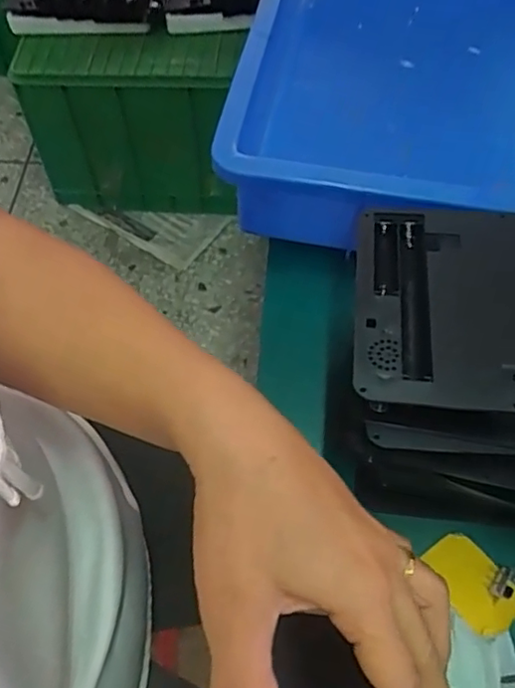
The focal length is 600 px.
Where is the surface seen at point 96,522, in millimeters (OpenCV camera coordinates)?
(-108, 120, 392)

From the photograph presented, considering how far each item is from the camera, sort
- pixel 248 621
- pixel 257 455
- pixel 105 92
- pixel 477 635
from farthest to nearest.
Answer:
1. pixel 105 92
2. pixel 477 635
3. pixel 257 455
4. pixel 248 621

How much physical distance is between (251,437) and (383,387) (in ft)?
0.186

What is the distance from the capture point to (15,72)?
1.185 metres

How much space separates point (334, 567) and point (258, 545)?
0.096 feet

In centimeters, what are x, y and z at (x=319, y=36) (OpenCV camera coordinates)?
(6.3, -32.0, 65.0)

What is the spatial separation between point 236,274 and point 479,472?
109.7 cm

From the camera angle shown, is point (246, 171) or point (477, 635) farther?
point (246, 171)

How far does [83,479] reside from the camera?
40.6 cm

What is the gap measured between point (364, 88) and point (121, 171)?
791 mm

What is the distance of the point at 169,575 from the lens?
1.846ft

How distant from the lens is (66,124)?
49.61 inches

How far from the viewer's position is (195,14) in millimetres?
1192

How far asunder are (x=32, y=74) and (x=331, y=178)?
3.537 ft

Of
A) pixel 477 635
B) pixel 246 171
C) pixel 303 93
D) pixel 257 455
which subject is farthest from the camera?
pixel 303 93

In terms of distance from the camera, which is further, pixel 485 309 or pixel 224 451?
pixel 485 309

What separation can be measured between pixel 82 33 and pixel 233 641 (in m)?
1.286

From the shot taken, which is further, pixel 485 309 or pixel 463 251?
pixel 485 309

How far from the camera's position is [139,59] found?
3.816ft

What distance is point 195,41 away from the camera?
4.017 feet

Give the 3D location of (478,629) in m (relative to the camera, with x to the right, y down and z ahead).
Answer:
(0.108, 0.141, 0.299)

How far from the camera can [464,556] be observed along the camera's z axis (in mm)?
319

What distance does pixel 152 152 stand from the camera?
4.290 feet
